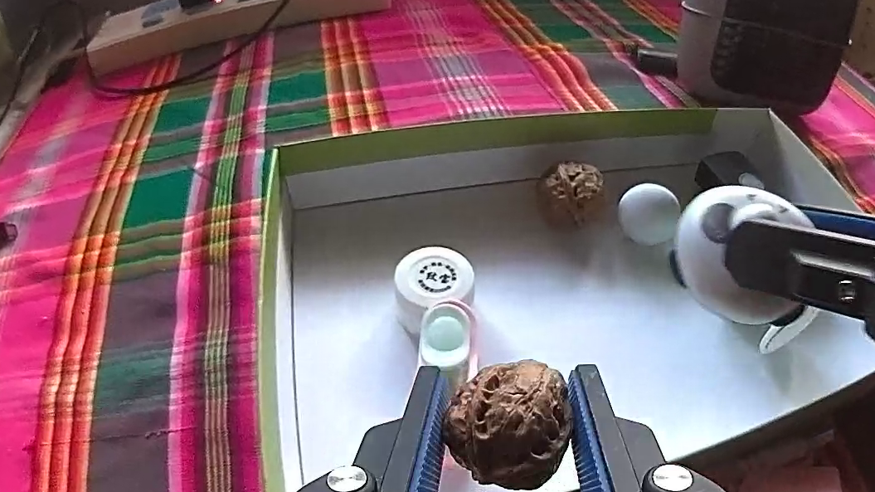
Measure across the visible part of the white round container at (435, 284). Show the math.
Real span ≈ 2.9 cm
Edge pixels: (395, 306), (469, 261)
Span in the image = √((469 - 395)² + (306 - 261)²) = 87 px
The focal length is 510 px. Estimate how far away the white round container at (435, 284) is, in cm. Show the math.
Depth = focal length × real span / span in the image = 510 × 2.9 / 87 = 17.0 cm
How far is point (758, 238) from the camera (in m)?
0.122
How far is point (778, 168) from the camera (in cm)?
23.9
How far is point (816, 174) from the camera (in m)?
0.213
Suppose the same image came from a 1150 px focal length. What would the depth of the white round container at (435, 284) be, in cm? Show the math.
Depth = focal length × real span / span in the image = 1150 × 2.9 / 87 = 38.3 cm
